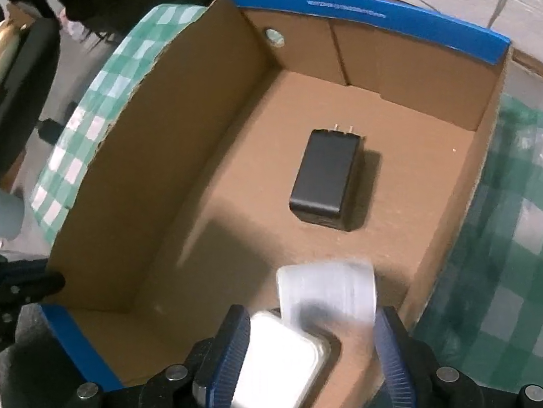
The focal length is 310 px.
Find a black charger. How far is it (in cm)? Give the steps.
Location: (322, 197)
Endpoints: (297, 173), (356, 183)
Size in pixels = √((356 − 297)² + (183 − 173)²) = 60 px
Real size ≈ 4.1 cm
Depth = focal length × real size ÷ size in pixels = 310 × 4.1 ÷ 60 = 21.2 cm
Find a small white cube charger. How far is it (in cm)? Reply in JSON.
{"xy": [283, 363], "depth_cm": 20.1}
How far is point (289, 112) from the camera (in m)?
0.276
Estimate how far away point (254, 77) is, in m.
0.282
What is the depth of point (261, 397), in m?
0.198
